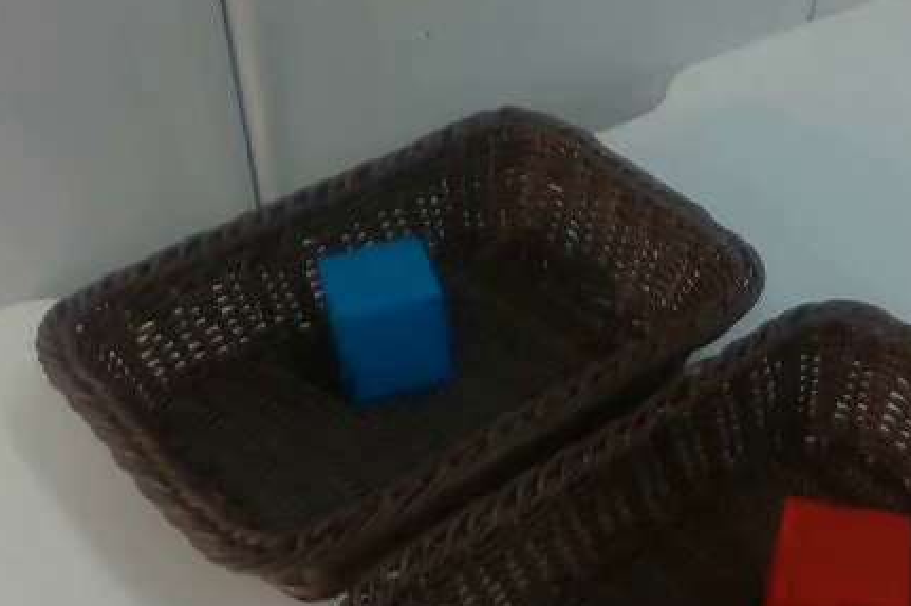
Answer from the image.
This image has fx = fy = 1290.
Test: the blue cube at (381, 292) width greater than 9 cm? Yes or no? -> No
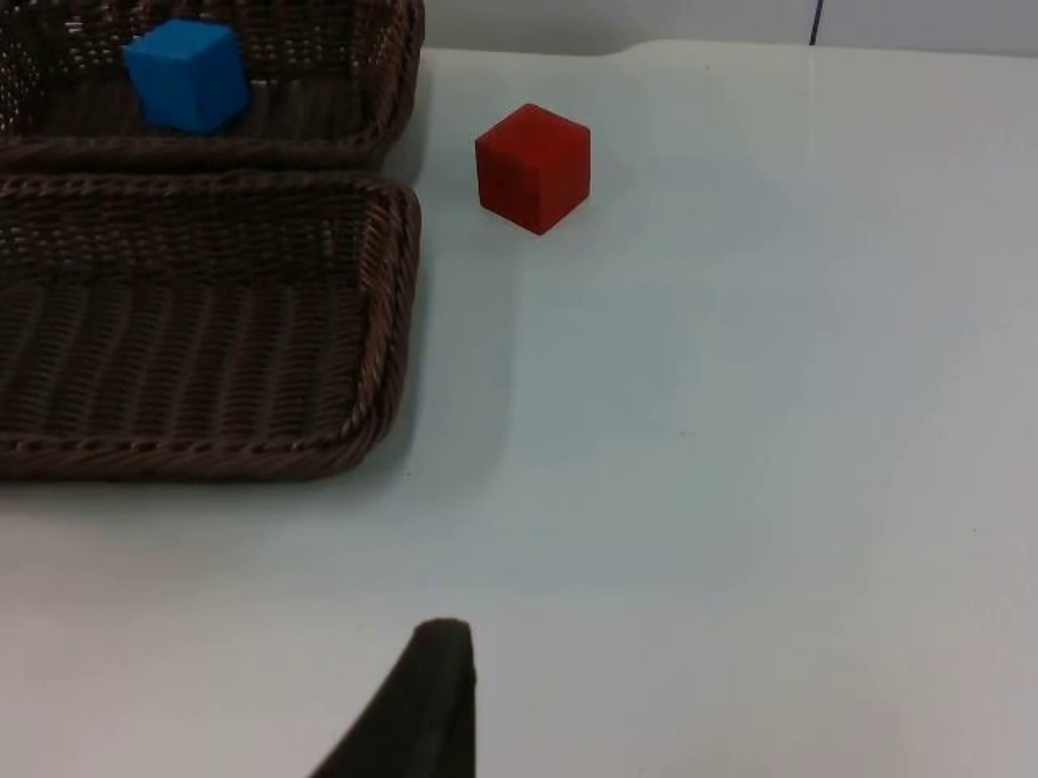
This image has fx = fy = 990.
Test: the red cube at (536, 158) width greater than 4 cm? Yes or no? -> Yes
